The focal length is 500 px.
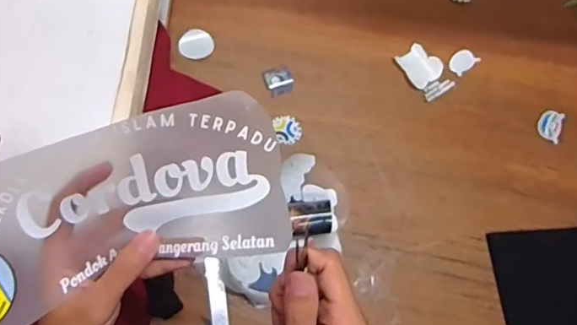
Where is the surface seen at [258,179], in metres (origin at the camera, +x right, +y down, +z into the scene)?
(-0.020, 0.010, 0.308)

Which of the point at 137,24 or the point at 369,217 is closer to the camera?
the point at 137,24

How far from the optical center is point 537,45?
3.345 feet

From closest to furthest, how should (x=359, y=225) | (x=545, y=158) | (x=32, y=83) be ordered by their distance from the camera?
(x=32, y=83) < (x=359, y=225) < (x=545, y=158)

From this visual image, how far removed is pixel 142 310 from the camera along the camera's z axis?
74.4 cm

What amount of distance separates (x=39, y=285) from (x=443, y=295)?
0.699 metres

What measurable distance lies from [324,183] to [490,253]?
30.3cm

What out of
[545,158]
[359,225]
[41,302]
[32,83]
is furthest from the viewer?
[545,158]

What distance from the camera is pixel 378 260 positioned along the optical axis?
33.94 inches

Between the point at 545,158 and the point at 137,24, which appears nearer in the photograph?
the point at 137,24

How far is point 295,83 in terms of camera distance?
0.918 metres

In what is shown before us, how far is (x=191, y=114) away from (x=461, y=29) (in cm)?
84.8

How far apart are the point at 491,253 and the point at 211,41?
1.957 ft

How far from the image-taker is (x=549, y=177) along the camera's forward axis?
3.117 ft

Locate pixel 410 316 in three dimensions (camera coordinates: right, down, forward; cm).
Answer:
(18.3, 24.2, 84.9)

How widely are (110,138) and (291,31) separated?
71.2cm

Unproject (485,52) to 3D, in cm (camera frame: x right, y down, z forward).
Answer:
(35.8, -20.9, 100.4)

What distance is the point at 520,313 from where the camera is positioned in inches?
34.82

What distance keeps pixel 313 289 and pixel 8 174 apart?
19.5 centimetres

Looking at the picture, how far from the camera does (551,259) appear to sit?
906 millimetres

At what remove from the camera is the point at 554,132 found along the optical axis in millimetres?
969

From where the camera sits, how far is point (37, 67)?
0.679 m

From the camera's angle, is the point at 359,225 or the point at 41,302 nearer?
the point at 41,302
